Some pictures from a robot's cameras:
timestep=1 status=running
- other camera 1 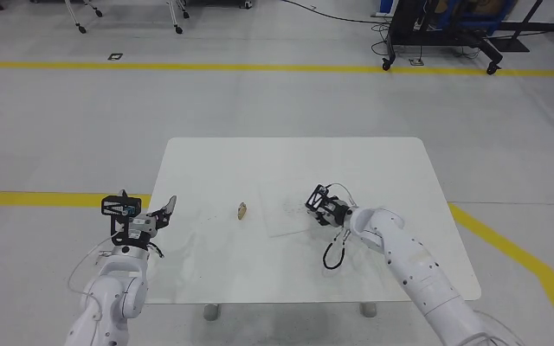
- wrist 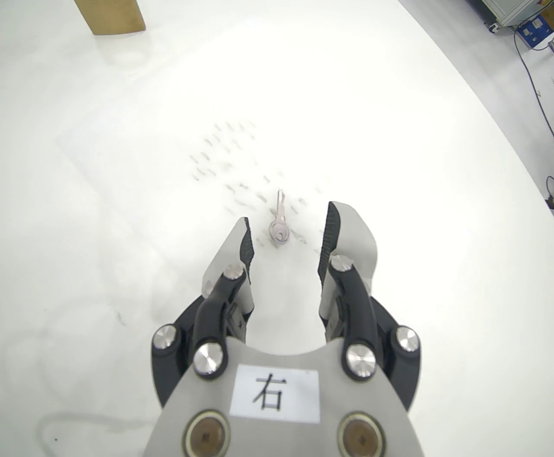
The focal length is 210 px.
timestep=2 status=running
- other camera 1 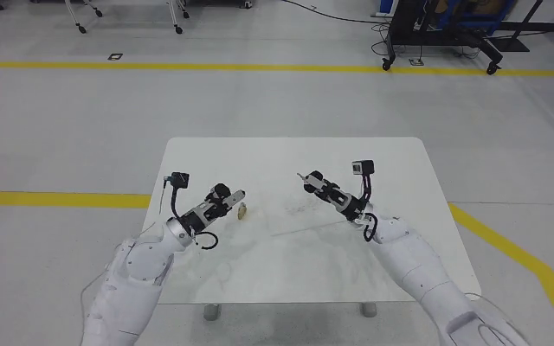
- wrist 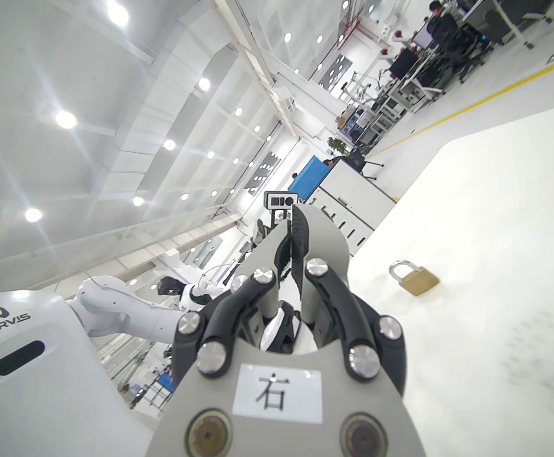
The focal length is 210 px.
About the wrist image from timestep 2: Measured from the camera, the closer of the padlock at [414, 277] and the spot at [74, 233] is the padlock at [414, 277].
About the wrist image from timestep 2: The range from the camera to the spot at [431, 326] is 24.9 centimeters.
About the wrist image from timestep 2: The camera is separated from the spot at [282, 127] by 638.9 centimeters.
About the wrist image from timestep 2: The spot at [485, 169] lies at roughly 33.7 centimeters from the camera.
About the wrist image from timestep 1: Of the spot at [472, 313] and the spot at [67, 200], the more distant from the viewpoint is the spot at [472, 313].
